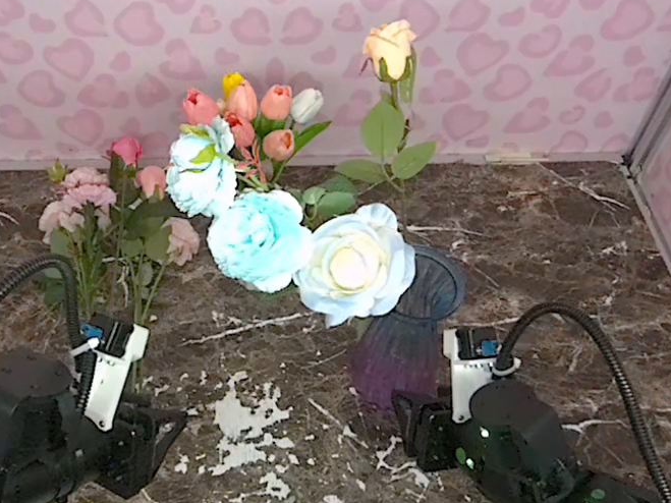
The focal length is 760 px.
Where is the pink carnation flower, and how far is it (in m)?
(86, 186), 1.067 m
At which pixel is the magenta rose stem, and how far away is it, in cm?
(123, 227), 110.8 cm
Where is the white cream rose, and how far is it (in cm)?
(354, 267), 55.3 cm
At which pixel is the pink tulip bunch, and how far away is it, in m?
(270, 130), 0.831 m
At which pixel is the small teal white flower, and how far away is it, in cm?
(202, 170), 52.3 cm
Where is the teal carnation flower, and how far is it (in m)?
(261, 235), 0.554 m
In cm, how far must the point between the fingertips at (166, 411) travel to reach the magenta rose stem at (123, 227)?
42.5
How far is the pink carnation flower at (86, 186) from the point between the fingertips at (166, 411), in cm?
43.2
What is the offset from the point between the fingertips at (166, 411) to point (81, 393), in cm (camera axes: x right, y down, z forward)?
-7.2, -2.8, -4.7
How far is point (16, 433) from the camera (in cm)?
53.7
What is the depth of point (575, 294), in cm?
107.0
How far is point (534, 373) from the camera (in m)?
0.992
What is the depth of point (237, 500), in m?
0.886
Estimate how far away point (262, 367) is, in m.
1.002
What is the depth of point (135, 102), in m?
1.182
